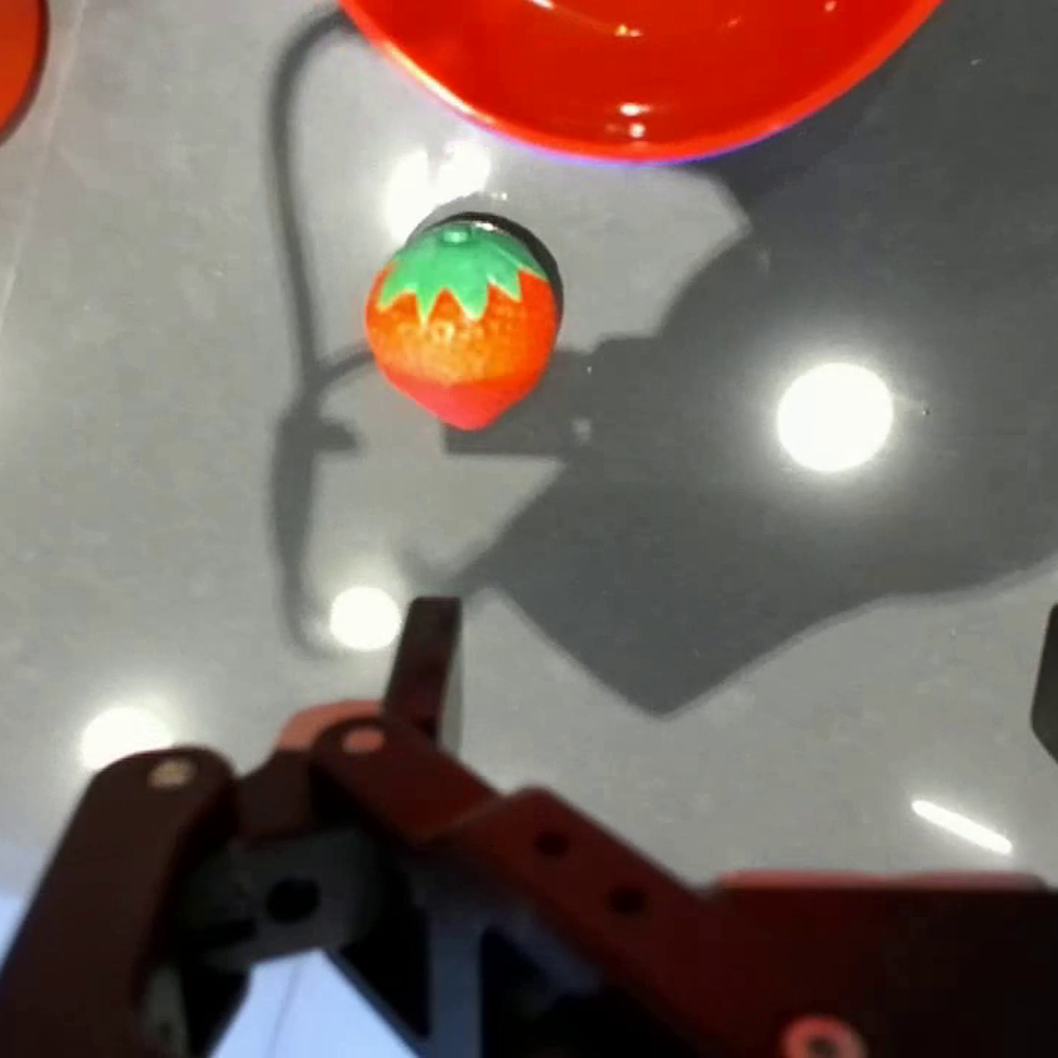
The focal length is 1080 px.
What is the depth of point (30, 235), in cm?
28.4
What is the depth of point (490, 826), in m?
0.093
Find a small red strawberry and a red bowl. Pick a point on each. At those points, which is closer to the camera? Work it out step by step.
Small red strawberry: at (462, 303), depth ≈ 21.8 cm
Red bowl: at (606, 78), depth ≈ 24.2 cm
Compare the depths: 21.8 < 24.2
Closer to the camera: small red strawberry
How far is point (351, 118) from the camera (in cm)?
26.7
